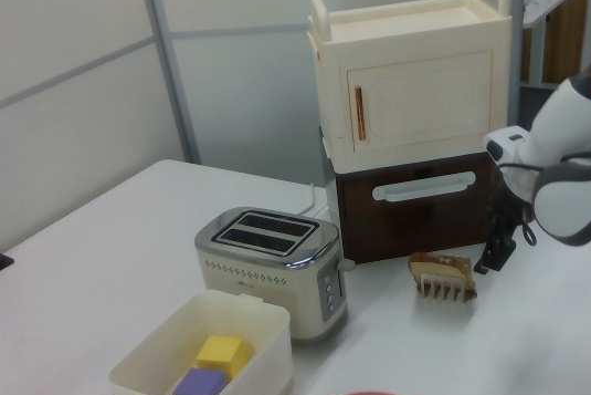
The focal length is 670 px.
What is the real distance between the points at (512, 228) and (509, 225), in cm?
0.8
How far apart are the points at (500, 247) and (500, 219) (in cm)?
5.0
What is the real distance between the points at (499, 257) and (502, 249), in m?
0.016
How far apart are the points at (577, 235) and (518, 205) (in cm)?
17.8
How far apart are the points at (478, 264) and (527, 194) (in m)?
0.167
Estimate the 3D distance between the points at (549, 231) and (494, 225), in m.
0.212
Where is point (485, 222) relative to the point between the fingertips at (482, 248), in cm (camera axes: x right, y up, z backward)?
0.9, 4.2, -1.6
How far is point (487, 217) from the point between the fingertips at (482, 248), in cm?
5.2
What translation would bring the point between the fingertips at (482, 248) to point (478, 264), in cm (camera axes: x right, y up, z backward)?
-1.4, -2.5, 4.4
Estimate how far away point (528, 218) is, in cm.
97.0
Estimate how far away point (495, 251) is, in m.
0.984
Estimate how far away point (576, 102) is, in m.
0.809
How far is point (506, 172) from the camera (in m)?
0.941
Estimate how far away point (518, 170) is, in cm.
91.2
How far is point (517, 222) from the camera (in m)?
0.976
